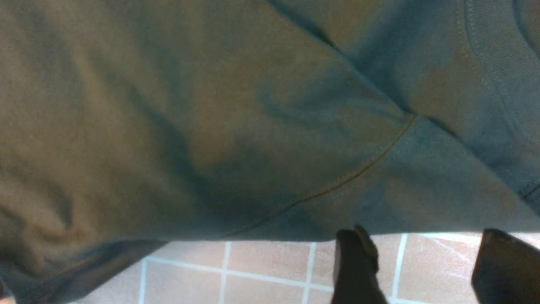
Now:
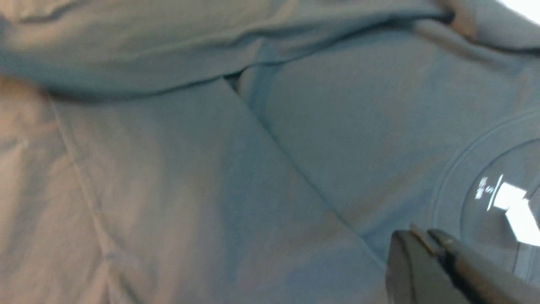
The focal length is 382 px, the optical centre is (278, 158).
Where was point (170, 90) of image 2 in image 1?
out of view
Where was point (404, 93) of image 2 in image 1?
out of view
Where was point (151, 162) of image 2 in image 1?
out of view
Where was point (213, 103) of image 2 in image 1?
out of view
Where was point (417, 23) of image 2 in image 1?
out of view
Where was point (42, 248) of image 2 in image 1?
out of view
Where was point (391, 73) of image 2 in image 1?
out of view
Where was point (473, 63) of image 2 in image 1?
out of view
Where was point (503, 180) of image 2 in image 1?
out of view
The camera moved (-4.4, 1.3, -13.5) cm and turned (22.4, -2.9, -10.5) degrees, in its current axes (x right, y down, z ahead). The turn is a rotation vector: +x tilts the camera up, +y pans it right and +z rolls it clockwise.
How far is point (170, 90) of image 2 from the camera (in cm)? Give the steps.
In image 1: out of view, so can't triangulate
Estimated depth ≈ 38.0 cm
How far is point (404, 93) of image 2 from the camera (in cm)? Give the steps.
In image 1: out of view, so can't triangulate
Estimated depth ≈ 34.7 cm
